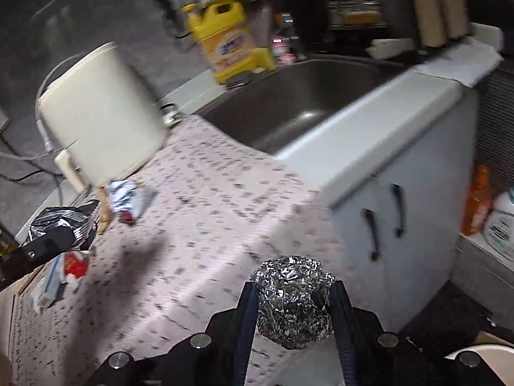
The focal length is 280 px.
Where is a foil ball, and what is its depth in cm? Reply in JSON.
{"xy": [294, 301], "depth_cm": 12.4}
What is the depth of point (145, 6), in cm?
48.3
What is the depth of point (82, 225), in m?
0.175
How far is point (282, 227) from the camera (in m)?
0.280
